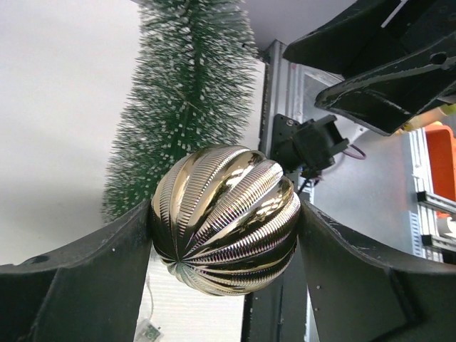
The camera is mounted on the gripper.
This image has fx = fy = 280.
**Question:** Cropping away the upper part of the picture bit by bit, which of the ribbed gold ball ornament or the tree is the last to remain?
**Answer:** The ribbed gold ball ornament

**Question:** Pulled directly away from the camera, would the tree lead the way ahead of the ribbed gold ball ornament?
**Answer:** Yes

